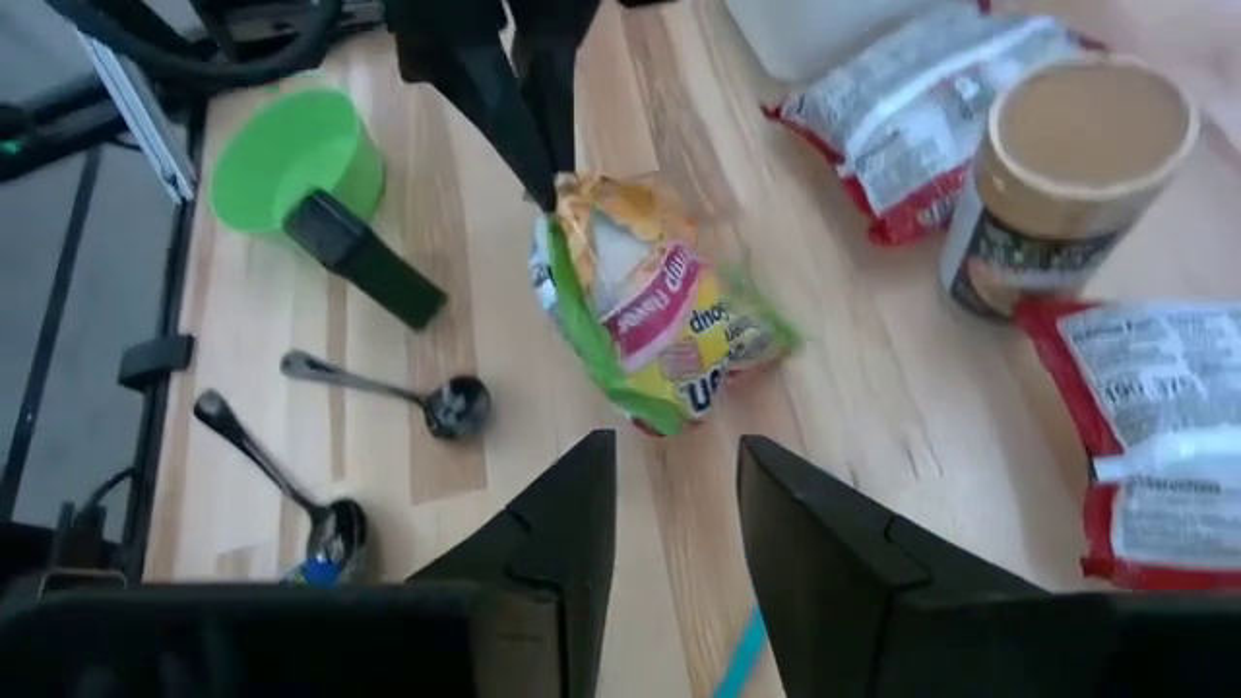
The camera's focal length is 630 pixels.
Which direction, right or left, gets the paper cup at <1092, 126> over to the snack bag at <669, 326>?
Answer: left
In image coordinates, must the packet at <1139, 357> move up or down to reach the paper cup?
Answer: up
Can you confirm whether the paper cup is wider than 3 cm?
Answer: yes
